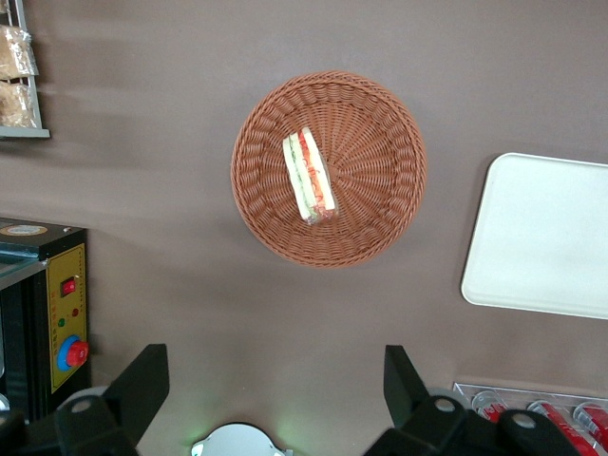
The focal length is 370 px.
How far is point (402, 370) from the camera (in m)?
0.124
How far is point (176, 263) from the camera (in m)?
0.650
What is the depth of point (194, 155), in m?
0.605
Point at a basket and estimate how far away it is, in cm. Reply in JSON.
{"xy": [368, 138], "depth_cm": 57.8}
